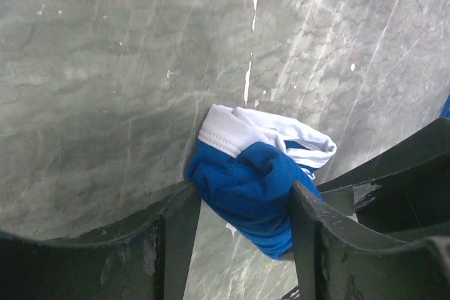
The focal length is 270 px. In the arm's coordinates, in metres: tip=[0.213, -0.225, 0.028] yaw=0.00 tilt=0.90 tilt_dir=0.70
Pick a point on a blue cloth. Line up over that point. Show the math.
Blue cloth: pixel (244, 184)
Spot straight below the gripper: (242, 183)
Offset right in the picture ≈ -0.007 m
Offset up in the picture ≈ 0.005 m
Picture right, in the arm's axes = (cos(yaw), sin(yaw)) = (cos(0.00), sin(0.00)) = (1.000, 0.000)
Picture up, in the arm's axes = (-sin(yaw), cos(yaw)) = (0.000, 1.000)
Move = offset right × picture right + offset up × picture up = -0.007 × (1.000, 0.000) + 0.005 × (0.000, 1.000) = (-0.007, 0.005) m
New position = tip + move = (0.213, -0.225) + (-0.007, 0.005) = (0.206, -0.220) m
Distance to move = √((-0.007)² + 0.005²) = 0.009 m
Already lined up (within 0.02 m)? 0.009 < 0.02, so yes
